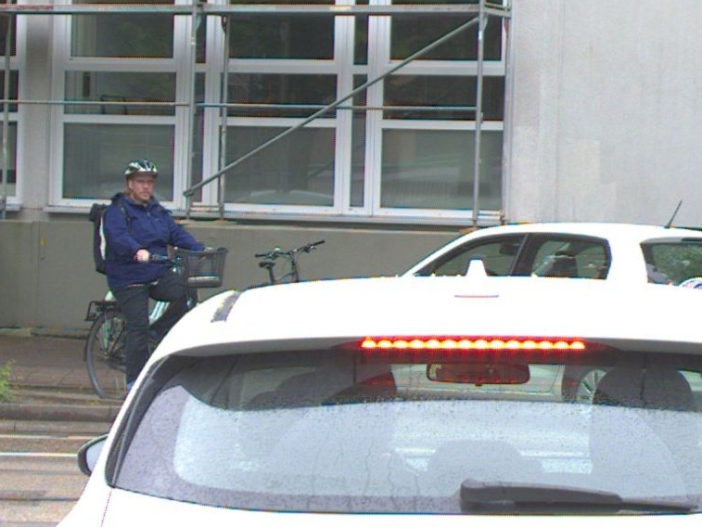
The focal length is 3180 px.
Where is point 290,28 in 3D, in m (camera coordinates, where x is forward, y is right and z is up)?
(37.79, -0.71, 2.78)

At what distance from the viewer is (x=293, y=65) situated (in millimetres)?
32385

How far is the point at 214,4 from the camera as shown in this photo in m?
31.8

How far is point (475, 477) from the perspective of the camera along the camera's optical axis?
5453 mm

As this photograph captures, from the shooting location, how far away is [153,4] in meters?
32.0

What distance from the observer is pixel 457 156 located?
31.8 m

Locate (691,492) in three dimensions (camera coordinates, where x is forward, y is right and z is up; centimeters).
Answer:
(541, 58, -39)

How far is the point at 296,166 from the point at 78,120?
2623 millimetres

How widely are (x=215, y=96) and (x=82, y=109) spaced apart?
61.5 inches

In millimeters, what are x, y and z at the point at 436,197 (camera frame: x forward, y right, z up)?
(31917, 862, 662)

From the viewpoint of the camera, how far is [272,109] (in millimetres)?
37193

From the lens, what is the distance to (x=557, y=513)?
207 inches

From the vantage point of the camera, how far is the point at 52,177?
33.5 metres

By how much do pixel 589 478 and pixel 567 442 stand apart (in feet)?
0.23

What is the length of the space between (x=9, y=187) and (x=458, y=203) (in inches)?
209

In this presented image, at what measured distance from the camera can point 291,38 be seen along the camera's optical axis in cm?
3781
